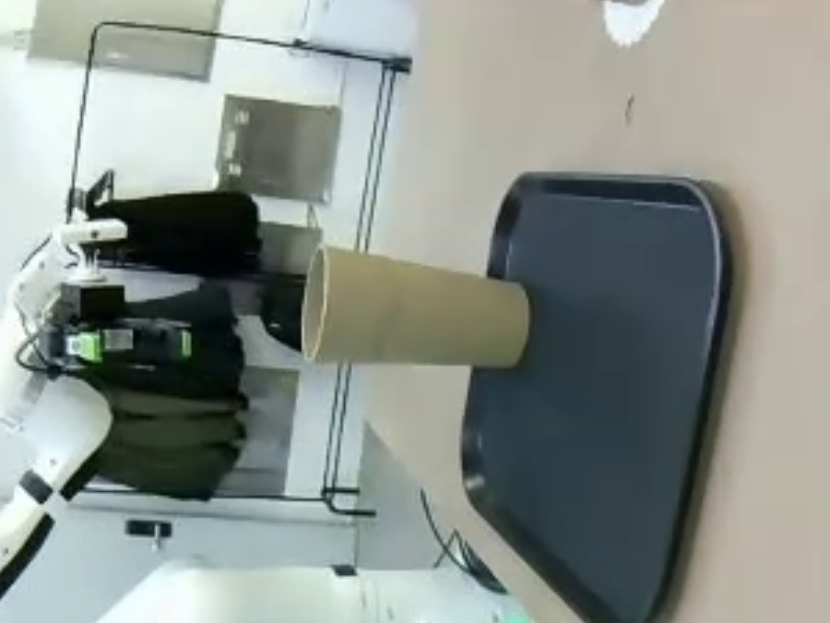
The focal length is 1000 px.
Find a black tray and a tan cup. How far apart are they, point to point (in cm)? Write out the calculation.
Black tray: pixel (582, 441), depth: about 64.9 cm
Tan cup: pixel (374, 311), depth: about 68.6 cm
Gap across the image: about 16.5 cm
Depth gap = 68.6 - 64.9 = 3.7 cm
Total distance = sqrt(gap across the image^2 + depth gap^2) = sqrt(16.5^2 + 3.7^2) = 16.9 cm
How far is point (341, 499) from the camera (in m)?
4.633
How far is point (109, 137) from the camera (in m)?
3.960
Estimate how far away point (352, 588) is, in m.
1.062
